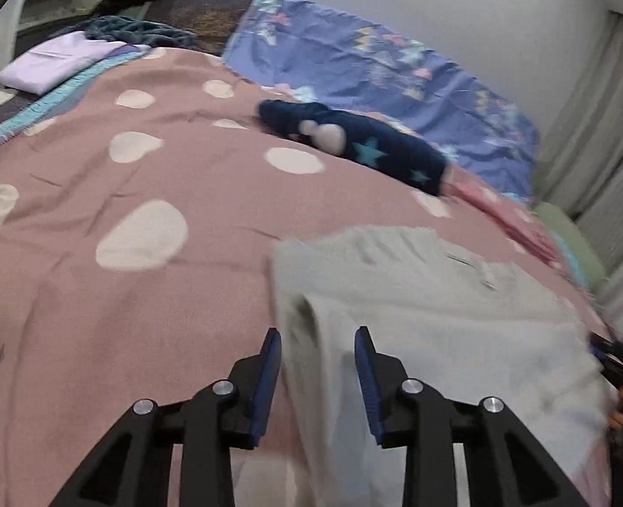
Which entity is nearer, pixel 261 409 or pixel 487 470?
pixel 487 470

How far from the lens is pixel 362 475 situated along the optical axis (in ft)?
0.29

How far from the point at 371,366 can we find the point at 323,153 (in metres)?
0.29

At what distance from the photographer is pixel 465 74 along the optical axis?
89.0cm

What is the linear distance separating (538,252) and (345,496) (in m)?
0.56

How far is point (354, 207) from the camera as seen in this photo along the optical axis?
0.833 ft

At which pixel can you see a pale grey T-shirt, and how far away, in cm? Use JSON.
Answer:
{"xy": [435, 298], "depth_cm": 20.1}

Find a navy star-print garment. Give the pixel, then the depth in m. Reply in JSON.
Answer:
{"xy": [359, 140], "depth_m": 0.440}

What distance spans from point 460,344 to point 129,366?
0.21 meters

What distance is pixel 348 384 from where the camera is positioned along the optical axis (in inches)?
4.65

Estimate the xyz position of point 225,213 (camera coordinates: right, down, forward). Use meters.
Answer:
(-0.064, -0.030, 0.197)

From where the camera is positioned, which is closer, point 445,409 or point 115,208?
point 445,409

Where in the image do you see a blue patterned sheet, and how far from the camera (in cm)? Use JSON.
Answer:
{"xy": [391, 79], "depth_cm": 87.3}

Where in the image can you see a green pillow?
(572,242)

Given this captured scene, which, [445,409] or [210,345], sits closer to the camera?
[445,409]

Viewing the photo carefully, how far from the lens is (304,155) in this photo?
31.1cm

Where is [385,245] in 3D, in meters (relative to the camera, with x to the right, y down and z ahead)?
(0.062, -0.007, 0.226)

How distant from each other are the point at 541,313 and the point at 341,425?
0.32 m

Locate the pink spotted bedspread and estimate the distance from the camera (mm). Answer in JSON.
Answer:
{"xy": [144, 190], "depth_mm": 193}

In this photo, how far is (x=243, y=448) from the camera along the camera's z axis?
0.202ft

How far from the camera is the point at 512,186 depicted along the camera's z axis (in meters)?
1.01

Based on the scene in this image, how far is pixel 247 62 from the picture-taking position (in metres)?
0.75

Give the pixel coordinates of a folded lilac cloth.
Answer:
[56, 63]
